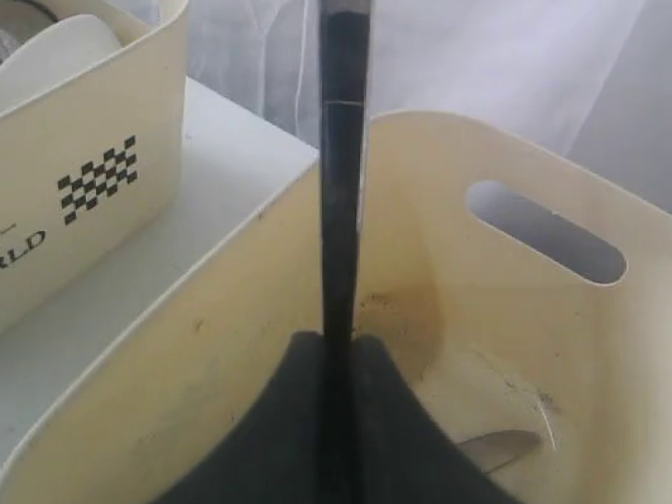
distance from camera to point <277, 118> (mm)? 553 mm, roughly.
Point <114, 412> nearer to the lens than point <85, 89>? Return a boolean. True
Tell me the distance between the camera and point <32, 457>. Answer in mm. Around 161 mm.
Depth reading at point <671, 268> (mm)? I'd say 242 mm.
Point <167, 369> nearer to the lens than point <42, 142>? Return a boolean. True
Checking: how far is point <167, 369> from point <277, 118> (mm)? roughly 383 mm
